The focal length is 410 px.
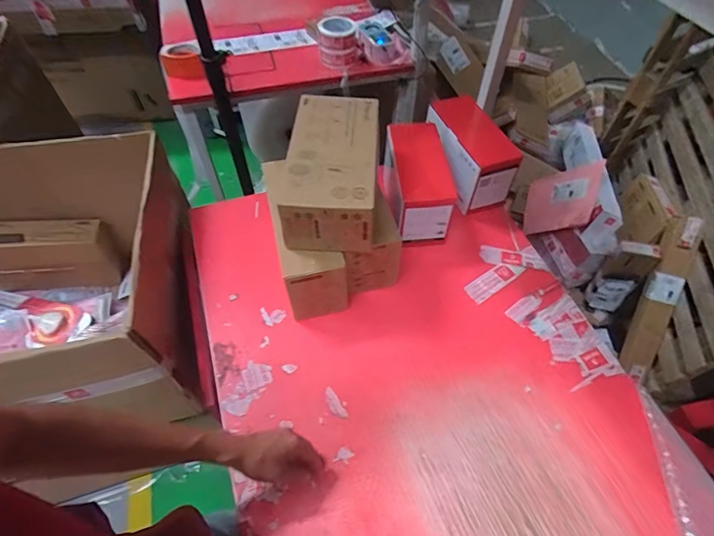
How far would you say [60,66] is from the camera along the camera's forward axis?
7.338 feet

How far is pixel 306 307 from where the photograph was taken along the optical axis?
794mm

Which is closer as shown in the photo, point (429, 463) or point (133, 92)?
point (429, 463)

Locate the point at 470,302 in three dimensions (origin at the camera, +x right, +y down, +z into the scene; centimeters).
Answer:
(23.8, 7.1, 85.5)

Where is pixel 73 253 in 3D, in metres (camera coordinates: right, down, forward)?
(-0.703, -0.036, 1.060)

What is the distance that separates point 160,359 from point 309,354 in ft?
0.840

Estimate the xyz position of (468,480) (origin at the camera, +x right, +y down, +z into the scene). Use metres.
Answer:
(0.178, 0.337, 0.646)

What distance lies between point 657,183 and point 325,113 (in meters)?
1.691

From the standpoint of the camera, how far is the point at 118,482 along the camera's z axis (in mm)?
1453

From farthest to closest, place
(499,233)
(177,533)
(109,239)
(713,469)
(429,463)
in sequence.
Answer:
(713,469)
(109,239)
(499,233)
(429,463)
(177,533)

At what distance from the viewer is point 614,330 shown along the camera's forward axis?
1.946 meters

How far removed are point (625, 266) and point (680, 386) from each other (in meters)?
0.486

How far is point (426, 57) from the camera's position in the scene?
132.8 centimetres

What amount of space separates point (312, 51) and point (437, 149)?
69.0 cm

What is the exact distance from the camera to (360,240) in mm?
696

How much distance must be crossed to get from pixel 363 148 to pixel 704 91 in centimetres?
190.9

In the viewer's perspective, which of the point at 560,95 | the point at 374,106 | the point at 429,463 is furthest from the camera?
the point at 560,95

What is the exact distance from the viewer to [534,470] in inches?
25.69

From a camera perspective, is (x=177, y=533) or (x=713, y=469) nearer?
(x=177, y=533)

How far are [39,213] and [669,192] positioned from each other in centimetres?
223.1

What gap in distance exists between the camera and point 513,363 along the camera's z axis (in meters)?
0.766

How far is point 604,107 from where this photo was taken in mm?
2335

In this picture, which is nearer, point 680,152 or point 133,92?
point 680,152
